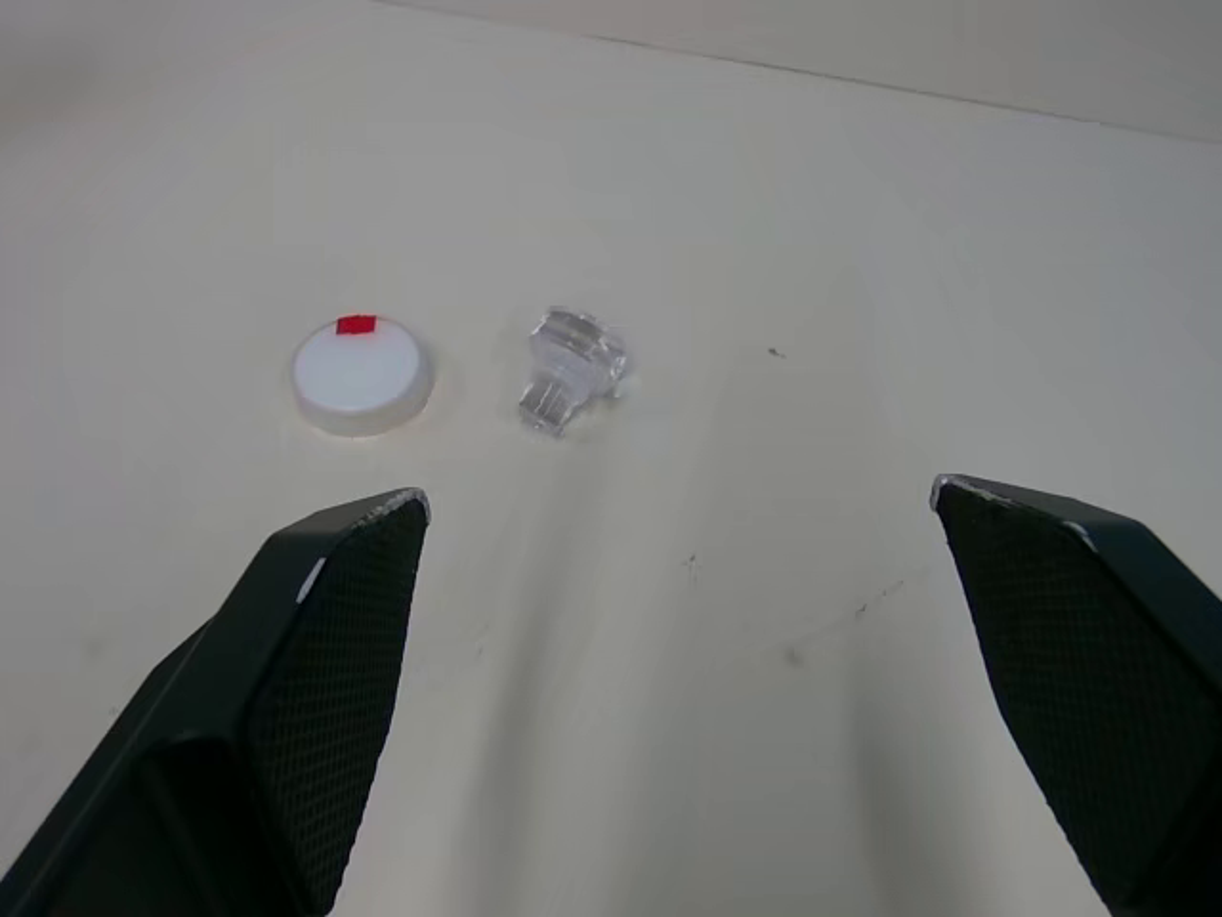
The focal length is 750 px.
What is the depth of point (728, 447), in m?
0.227
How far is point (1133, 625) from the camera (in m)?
0.064
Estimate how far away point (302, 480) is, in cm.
21.0
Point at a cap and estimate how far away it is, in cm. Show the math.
Pixel: (359, 373)
Opposite edges: (291, 376), (432, 376)
Size in pixels = 432 - 291 = 141 px
Actual size ≈ 4.1 cm
Distance = focal length × actual size / size in pixels = 750 × 4.1 / 141 = 21.8 cm
